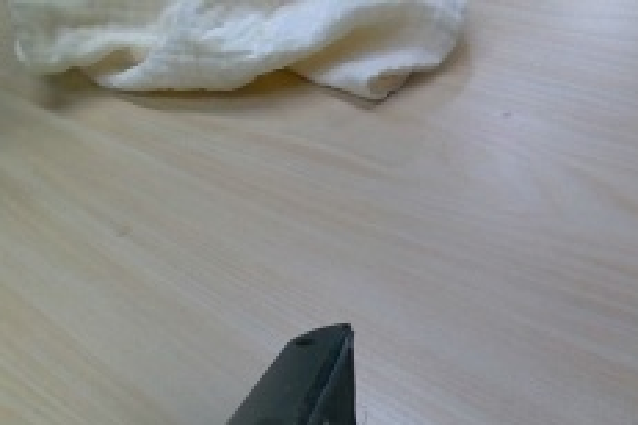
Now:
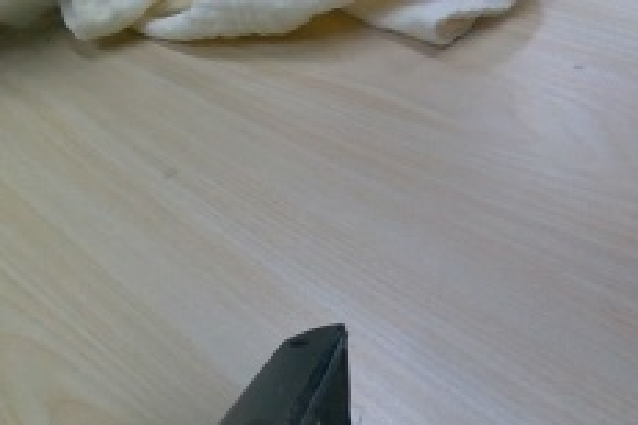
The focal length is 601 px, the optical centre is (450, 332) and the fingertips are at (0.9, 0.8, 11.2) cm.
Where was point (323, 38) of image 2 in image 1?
[266, 93]
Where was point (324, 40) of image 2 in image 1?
[267, 95]
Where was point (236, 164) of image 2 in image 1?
[185, 217]
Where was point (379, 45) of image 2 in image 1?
[319, 100]
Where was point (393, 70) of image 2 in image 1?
[332, 124]
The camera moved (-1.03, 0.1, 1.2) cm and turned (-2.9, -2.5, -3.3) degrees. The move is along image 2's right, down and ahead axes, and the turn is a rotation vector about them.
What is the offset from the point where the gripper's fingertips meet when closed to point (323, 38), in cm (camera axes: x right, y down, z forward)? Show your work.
Same point in image 1: (266, 93)
Lens distortion: small
With the camera's turn undone = (266, 93) rotated by (2.9, 2.5, 3.3) degrees = (306, 50)
Parallax in x = 306 - 323 = -17 px
Pixels from centre = 306 - 450 = -144 px
Depth = (focal length * move right - pixels from centre * move ahead) / parallax = (601 * (-1.03) - (-144) * 1.2) / (-17) = (-619.03 - (-172.8)) / (-17) = -446.23 / (-17) = 26.2 cm
Right of the camera = (x - centre x) * depth / focal length = (323 - 450) * 26.2 / 601 = -5.5 cm
Down from the camera = (y - centre y) * depth / focal length = (38 - 332) * 26.2 / 601 = -12.8 cm
From the fingertips = (right, down, depth) - fingertips = (-5.5, -12.8, 26.2) - (0.9, 0.8, 11.2) = (-6.4, -13.6, 15.0) cm
Between the fingers? no
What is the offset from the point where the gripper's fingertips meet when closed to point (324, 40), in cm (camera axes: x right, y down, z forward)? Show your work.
Same point in image 1: (267, 95)
Lens distortion: small
With the camera's turn undone = (267, 95) rotated by (2.9, 2.5, 3.3) degrees = (307, 53)
Parallax in x = 307 - 324 = -17 px
Pixels from centre = 307 - 450 = -143 px
Depth = (focal length * move right - pixels from centre * move ahead) / parallax = (601 * (-1.03) - (-143) * 1.2) / (-17) = (-619.03 - (-171.6)) / (-17) = -447.43 / (-17) = 26.3 cm
Right of the camera = (x - centre x) * depth / focal length = (324 - 450) * 26.3 / 601 = -5.5 cm
Down from the camera = (y - centre y) * depth / focal length = (40 - 332) * 26.3 / 601 = -12.8 cm
From the fingertips = (right, down, depth) - fingertips = (-5.5, -12.8, 26.3) - (0.9, 0.8, 11.2) = (-6.4, -13.6, 15.1) cm
Between the fingers? no
